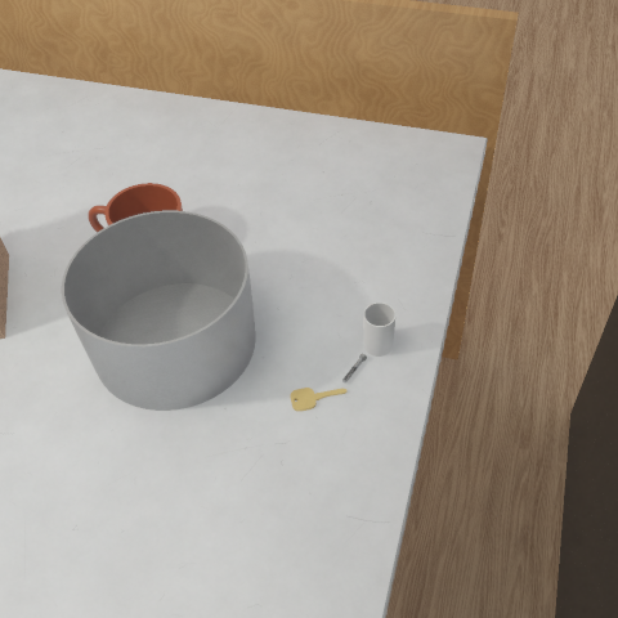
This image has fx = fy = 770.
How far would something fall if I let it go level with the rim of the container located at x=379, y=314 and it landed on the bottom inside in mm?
46
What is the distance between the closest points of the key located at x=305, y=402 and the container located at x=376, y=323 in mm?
51
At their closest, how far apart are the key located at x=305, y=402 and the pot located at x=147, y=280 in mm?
57
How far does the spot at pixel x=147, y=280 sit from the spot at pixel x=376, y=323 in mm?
259
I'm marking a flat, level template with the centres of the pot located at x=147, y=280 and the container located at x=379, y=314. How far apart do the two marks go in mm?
214
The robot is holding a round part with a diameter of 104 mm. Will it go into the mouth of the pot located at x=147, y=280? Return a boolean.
True
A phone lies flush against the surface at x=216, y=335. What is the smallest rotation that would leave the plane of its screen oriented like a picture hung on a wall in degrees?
1
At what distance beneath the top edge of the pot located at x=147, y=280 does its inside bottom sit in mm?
105
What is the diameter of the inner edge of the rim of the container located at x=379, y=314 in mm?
30
